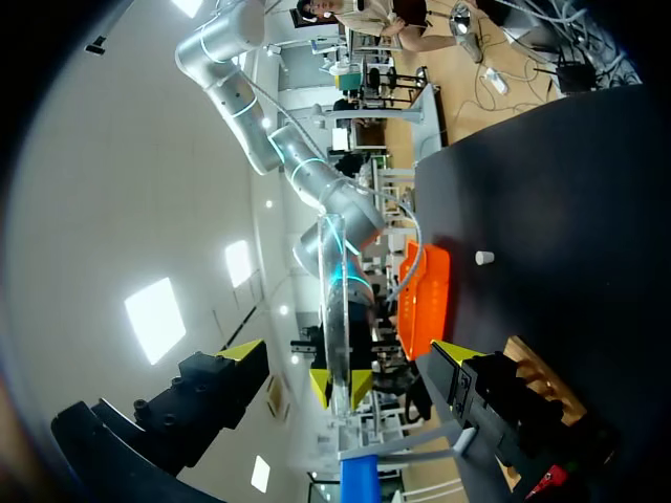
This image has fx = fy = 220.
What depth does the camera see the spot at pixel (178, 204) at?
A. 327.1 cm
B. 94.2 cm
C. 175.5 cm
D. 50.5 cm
C.
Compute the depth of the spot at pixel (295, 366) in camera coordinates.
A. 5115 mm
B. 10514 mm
A.
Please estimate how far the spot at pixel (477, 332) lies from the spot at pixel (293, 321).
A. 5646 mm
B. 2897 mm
A.
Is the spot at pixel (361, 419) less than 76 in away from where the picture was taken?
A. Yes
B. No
B.
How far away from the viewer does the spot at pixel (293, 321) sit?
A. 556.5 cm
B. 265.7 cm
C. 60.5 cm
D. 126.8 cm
A.
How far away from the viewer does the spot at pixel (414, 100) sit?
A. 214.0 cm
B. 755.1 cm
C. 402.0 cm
A.
